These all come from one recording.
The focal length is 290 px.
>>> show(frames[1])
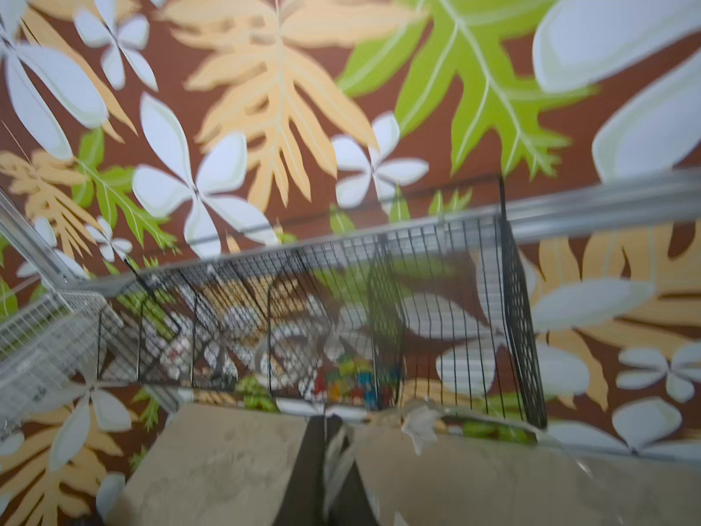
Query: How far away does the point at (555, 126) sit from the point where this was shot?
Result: About 26.6 cm.
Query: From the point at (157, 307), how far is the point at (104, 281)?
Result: About 10.8 cm.
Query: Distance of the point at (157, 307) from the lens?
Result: About 58.0 cm.
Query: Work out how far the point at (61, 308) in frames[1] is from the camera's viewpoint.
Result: About 57.5 cm.
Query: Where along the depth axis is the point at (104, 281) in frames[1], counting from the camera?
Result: About 54.3 cm.
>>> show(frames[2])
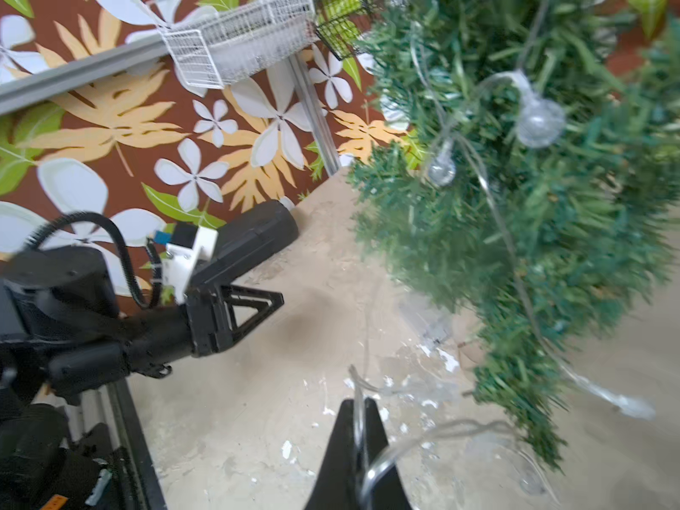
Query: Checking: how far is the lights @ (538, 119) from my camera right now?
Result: About 10.9 cm.
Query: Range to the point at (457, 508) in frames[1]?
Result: About 45.3 cm.
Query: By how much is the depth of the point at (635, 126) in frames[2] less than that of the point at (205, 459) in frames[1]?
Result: 52.7 cm.
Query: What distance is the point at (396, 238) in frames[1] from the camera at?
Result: About 32.6 cm.
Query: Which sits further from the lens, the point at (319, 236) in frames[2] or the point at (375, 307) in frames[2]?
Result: The point at (319, 236) in frames[2].
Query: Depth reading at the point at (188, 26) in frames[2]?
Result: About 59.4 cm.
